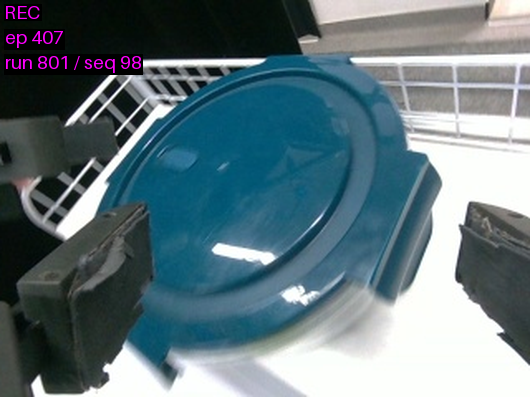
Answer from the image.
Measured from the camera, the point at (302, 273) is 11.6cm away.
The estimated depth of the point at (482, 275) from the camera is 8.5cm.
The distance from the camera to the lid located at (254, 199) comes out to 14.5cm.
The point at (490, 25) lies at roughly 149.6cm from the camera.
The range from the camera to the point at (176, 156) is 18.8cm.
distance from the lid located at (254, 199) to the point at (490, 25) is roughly 181.6cm
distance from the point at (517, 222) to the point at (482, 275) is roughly 1.5cm
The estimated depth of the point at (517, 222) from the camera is 7.8cm.
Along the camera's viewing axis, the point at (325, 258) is 11.5cm out.
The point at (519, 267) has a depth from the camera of 7.2cm.
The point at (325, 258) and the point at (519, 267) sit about 5.4cm from each other.
